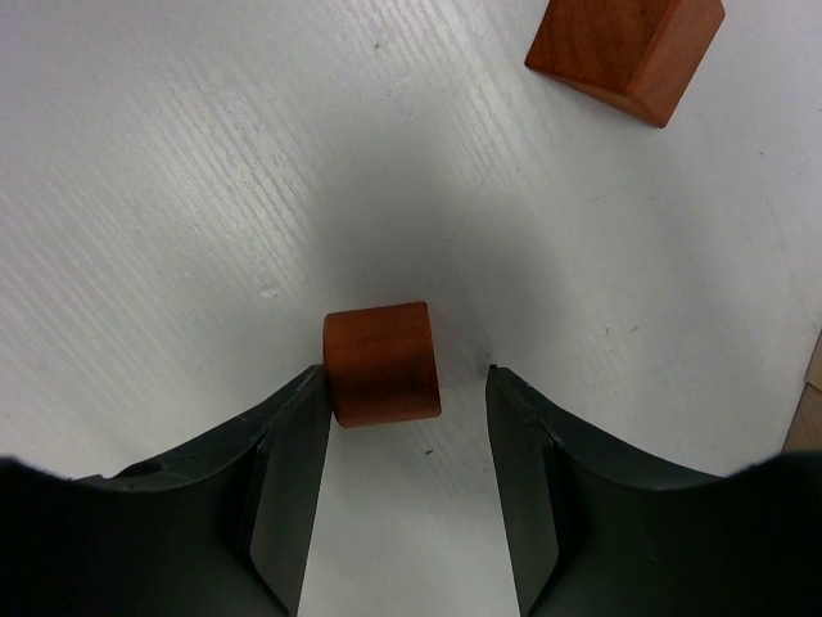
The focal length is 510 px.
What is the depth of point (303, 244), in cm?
13.8
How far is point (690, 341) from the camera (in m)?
0.150
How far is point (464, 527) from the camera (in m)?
0.174
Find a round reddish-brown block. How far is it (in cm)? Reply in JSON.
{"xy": [382, 363], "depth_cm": 13.4}
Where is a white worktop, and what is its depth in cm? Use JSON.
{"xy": [193, 193], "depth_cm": 13.3}
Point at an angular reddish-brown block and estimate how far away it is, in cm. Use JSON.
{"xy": [626, 52], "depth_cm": 10.7}
